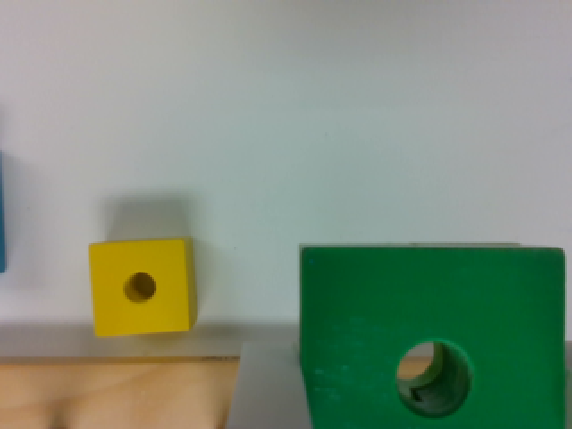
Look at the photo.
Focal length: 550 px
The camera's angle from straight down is 4 deg.
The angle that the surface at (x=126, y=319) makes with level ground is 1 deg.
